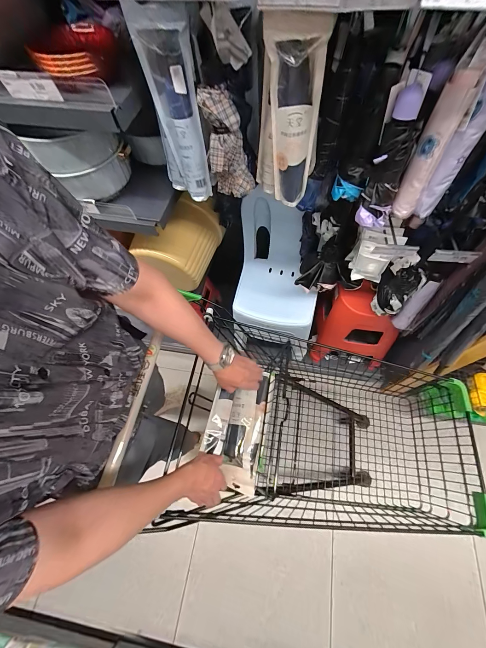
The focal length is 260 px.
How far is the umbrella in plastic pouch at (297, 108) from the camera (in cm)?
49.7
